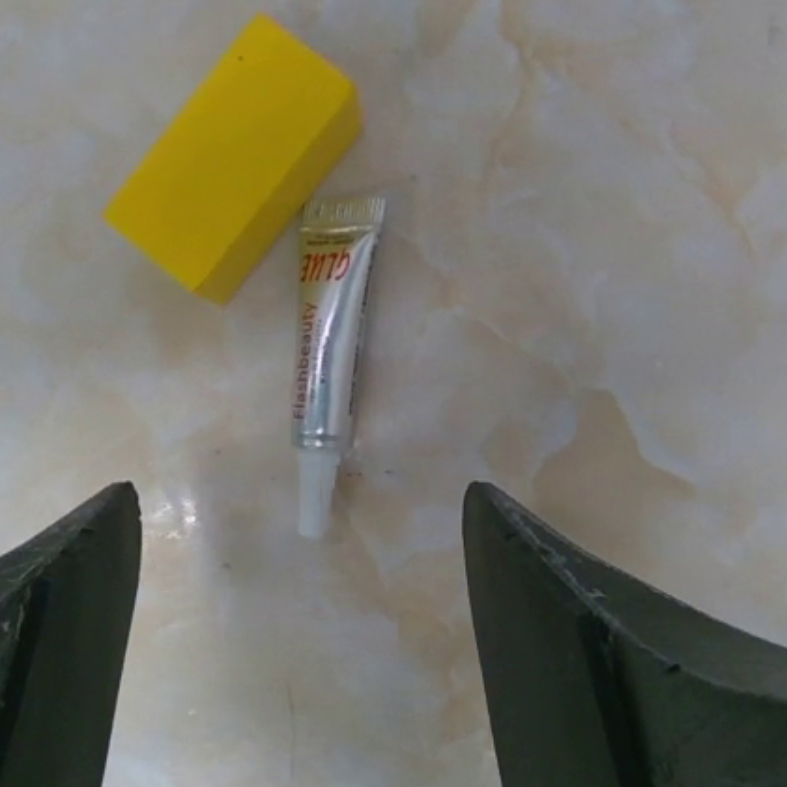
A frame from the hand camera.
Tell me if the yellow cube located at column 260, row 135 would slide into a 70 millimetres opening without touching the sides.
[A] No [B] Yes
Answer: B
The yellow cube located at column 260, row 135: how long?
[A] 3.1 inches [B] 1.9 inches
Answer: B
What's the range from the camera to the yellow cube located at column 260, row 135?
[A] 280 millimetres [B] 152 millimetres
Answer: B
